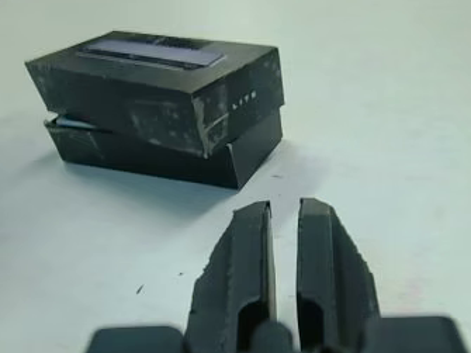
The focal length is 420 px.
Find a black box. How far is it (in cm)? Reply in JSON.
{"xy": [183, 96], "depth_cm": 15.3}
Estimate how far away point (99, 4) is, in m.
0.552
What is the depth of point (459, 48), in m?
0.281
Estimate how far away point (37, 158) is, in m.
0.228
